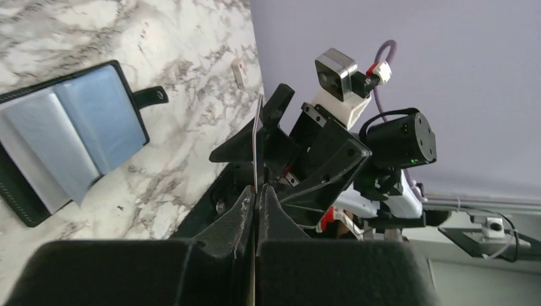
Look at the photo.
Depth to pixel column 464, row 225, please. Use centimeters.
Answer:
About 83.2 cm.
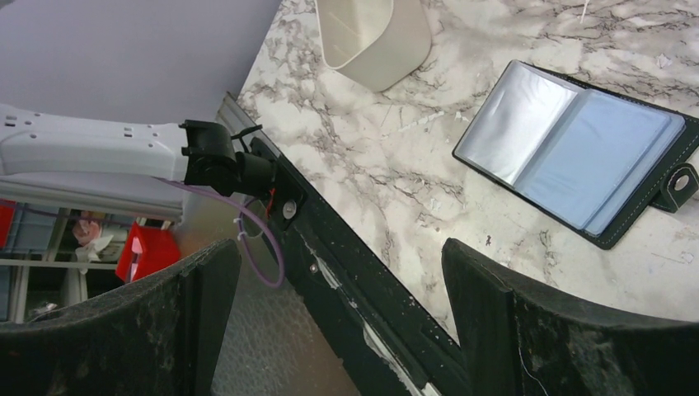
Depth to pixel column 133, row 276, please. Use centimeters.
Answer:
About 74.0 cm.
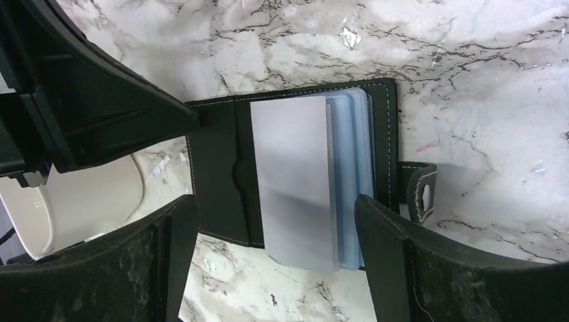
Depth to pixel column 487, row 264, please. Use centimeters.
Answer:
About 6.3 cm.
